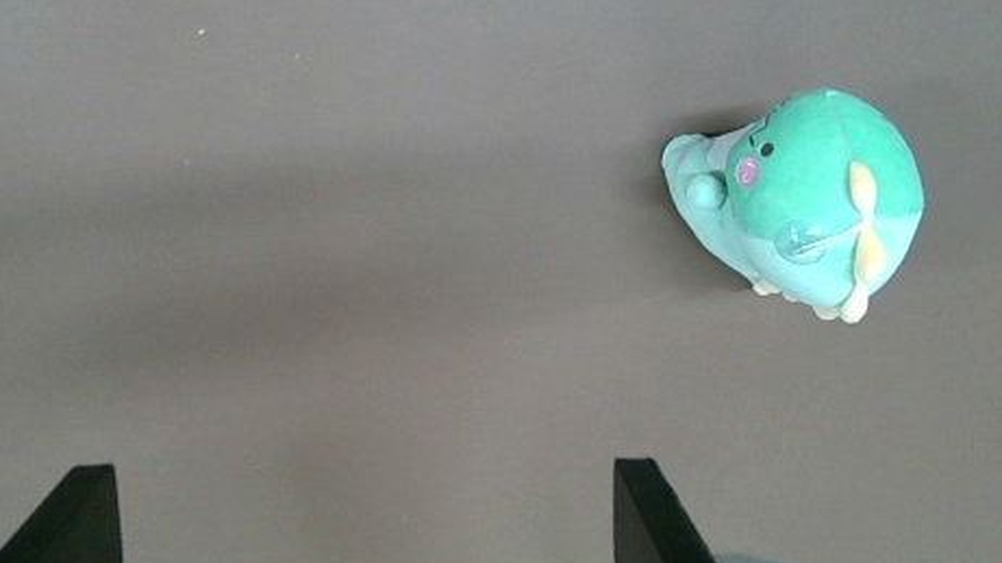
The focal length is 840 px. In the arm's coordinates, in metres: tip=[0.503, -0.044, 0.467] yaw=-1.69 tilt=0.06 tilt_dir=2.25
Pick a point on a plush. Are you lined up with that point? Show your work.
Plush: pixel (800, 201)
Where the gripper would land: (430, 148)
Error right in the picture ≈ 0.208 m
Error up in the picture ≈ -0.008 m
Picture right, in the arm's axes = (cos(yaw), sin(yaw)) = (cos(-1.69), sin(-1.69)) = (-0.119, -0.993)
Picture up, in the arm's axes = (-sin(yaw), cos(yaw)) = (0.993, -0.119)
Move = error right × picture right + error up × picture up = 0.208 × (-0.119, -0.993) + (-0.008) × (0.993, -0.119) = (-0.033, -0.206) m
Goal = tip + move = (0.503, -0.044) + (-0.033, -0.206) = (0.470, -0.250) m
Length of the move = √((-0.033)² + (-0.206)²) = 0.209 m
Lined up (within 0.02 m)? 0.209 ≥ 0.02, so no
